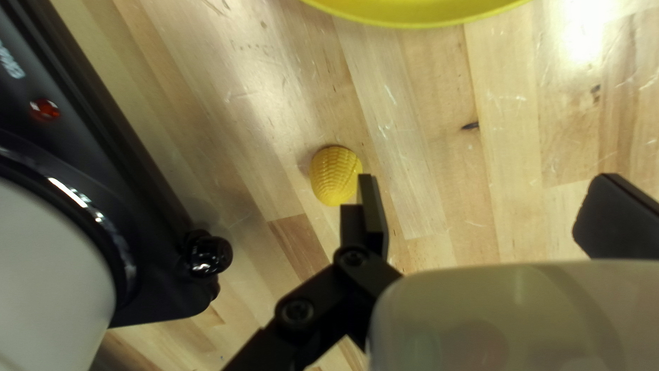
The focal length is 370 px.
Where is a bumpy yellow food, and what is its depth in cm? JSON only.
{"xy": [333, 175], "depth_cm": 24.9}
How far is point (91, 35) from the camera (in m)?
0.23
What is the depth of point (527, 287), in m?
0.07
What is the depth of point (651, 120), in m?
0.23
